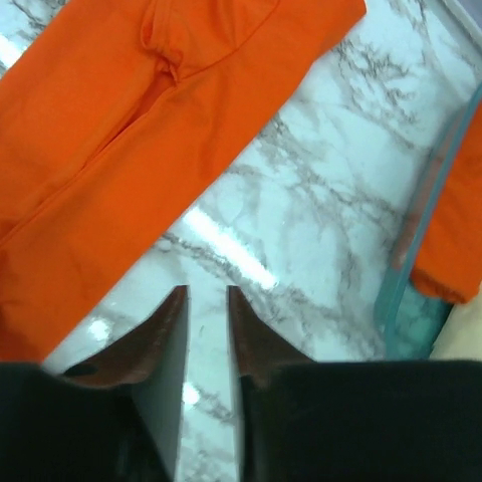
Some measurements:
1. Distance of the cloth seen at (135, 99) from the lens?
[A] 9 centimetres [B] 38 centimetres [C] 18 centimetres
B
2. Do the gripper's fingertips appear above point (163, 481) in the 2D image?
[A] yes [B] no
A
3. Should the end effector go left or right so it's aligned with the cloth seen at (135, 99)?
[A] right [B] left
B
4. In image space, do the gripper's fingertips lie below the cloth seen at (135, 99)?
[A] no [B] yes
B
